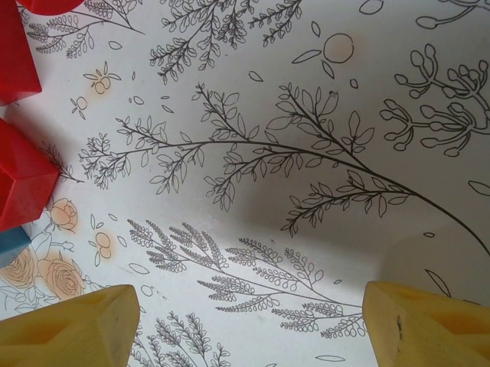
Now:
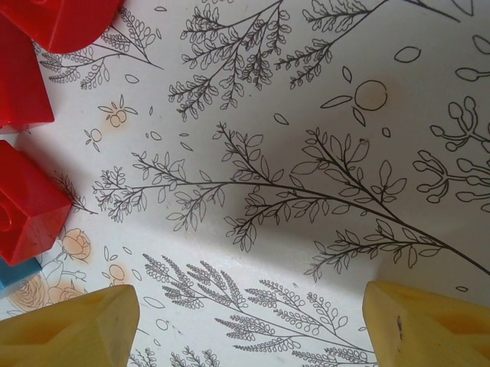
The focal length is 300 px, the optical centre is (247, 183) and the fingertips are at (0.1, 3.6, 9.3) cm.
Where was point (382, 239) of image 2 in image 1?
[353, 190]
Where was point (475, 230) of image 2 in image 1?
[439, 175]
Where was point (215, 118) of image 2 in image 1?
[194, 80]
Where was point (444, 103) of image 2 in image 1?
[406, 52]
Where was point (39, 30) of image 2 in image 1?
out of view
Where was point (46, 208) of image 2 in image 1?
[32, 173]
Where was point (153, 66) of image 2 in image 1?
[135, 31]
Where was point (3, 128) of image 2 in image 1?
out of view
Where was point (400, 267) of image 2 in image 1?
[371, 217]
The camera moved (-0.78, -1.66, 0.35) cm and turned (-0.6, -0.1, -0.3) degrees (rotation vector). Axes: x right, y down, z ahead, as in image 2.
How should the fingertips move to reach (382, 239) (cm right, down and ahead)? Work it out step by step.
Same point in image 1: (353, 190)
Lens distortion: small
Corrected for the turn = (353, 190) rotated by (0.6, 0.1, 0.3) degrees = (354, 187)
Disparity in y = 187 - 239 = -52 px
Pixels from centre = 187 - 183 = 4 px
Depth = (focal length * move down - pixels from centre * move ahead) / disparity = (300 * (-1.66) - 4 * 0.35) / (-52) = (-498 - 1.4) / (-52) = -499.4 / (-52) = 9.6 cm
Right of the camera = (x - centre x) * depth / focal length = (382 - 247) * 9.6 / 300 = 4.3 cm
Down from the camera = (y - centre y) * depth / focal length = (239 - 183) * 9.6 / 300 = 1.8 cm
Offset = (right, down, depth) - fingertips = (4.3, 1.8, 9.6) - (0.1, 3.6, 9.3) = (4.2, -1.8, 0.3) cm
Between the fingers? maybe
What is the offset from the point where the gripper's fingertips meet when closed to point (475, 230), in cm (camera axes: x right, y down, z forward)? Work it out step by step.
Same point in image 1: (439, 175)
Lens distortion: small
Corrected for the turn = (439, 175) rotated by (0.6, 0.1, 0.3) degrees = (440, 173)
Disparity in y = 173 - 230 = -57 px
Pixels from centre = 173 - 183 = -10 px
Depth = (focal length * move down - pixels from centre * move ahead) / disparity = (300 * (-1.66) - (-10) * 0.35) / (-57) = (-498 - (-3.5)) / (-57) = -494.5 / (-57) = 8.7 cm
Right of the camera = (x - centre x) * depth / focal length = (475 - 247) * 8.7 / 300 = 6.6 cm
Down from the camera = (y - centre y) * depth / focal length = (230 - 183) * 8.7 / 300 = 1.4 cm
Offset = (right, down, depth) - fingertips = (6.6, 1.4, 8.7) - (0.1, 3.6, 9.3) = (6.5, -2.2, -0.6) cm
Between the fingers? no
